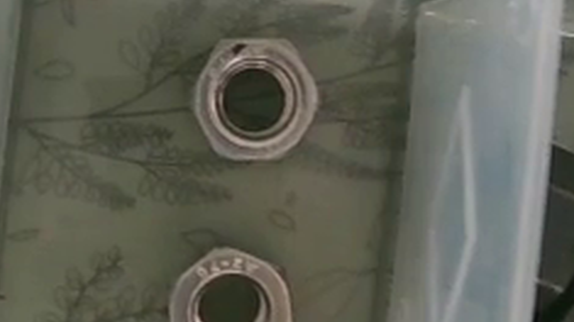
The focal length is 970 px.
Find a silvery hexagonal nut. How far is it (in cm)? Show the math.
Location: (255, 101)
Endpoints: (194, 100), (318, 100)
Apparent size = 318 - 194 = 124 px
True size ≈ 2.0 cm
Distance = focal length × true size / apparent size = 970 × 2.0 / 124 = 15.6 cm
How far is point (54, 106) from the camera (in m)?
0.158
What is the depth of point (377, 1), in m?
0.159
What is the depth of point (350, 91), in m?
0.161
